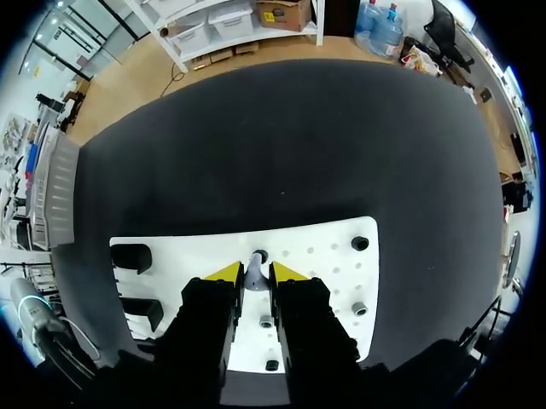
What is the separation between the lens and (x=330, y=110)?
14.9 centimetres

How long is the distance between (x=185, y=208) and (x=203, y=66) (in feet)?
4.94

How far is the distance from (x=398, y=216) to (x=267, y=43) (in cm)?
159.4

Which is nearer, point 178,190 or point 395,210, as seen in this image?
point 395,210

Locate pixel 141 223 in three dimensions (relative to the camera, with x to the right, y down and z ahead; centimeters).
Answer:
(-13.8, 2.9, 17.2)

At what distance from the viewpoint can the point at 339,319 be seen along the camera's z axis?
120 millimetres

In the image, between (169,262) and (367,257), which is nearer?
(367,257)

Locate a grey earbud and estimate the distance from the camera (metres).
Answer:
(257, 276), 0.095 metres

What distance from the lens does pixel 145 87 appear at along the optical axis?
1262 mm

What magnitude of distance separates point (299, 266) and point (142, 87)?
206.2cm

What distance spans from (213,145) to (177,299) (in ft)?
0.52

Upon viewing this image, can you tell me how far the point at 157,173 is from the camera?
17.4 cm

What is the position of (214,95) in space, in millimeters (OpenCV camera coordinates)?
(-54, -117, 175)

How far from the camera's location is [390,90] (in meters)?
0.14

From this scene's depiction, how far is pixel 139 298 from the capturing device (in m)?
0.14

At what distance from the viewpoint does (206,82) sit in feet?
0.59

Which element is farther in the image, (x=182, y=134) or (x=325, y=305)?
(x=182, y=134)

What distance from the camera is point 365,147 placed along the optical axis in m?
0.14
